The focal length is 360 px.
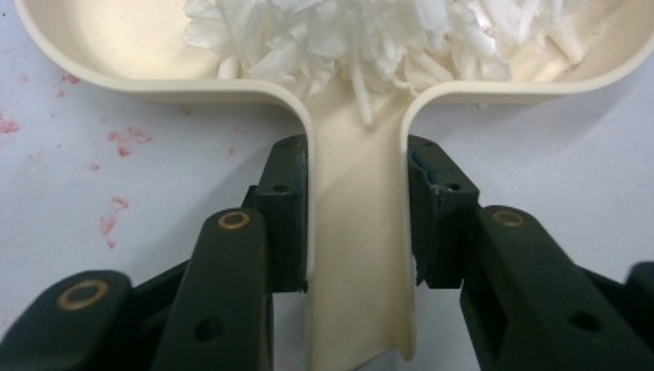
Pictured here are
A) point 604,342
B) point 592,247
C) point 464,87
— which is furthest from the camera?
point 592,247

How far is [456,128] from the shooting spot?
0.364 feet

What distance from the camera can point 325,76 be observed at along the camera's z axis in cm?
9.5

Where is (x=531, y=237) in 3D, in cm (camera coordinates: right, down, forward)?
(3.8, 1.0, 6.4)

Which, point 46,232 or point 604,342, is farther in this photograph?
point 46,232

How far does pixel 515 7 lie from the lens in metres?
0.097

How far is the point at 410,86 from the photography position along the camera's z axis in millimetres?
97

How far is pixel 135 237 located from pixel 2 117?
54mm

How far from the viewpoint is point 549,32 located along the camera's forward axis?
10.1cm

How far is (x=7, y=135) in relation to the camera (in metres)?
0.108

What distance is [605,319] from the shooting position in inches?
1.87

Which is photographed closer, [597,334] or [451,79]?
[597,334]

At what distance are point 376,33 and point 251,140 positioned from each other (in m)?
0.047

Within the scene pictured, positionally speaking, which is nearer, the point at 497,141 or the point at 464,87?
the point at 464,87

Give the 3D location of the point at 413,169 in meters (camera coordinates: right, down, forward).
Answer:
(0.021, -0.004, 0.085)

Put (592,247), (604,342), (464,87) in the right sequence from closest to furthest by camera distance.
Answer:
(604,342)
(464,87)
(592,247)

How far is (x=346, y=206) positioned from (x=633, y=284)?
62 mm

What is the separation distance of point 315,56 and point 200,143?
4.4cm

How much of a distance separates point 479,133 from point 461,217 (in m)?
0.049

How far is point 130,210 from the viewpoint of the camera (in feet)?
0.352

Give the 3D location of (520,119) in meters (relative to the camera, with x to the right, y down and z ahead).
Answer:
(0.062, -0.021, 0.112)

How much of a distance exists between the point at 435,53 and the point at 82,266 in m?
0.119

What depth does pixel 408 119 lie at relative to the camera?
9.0 centimetres
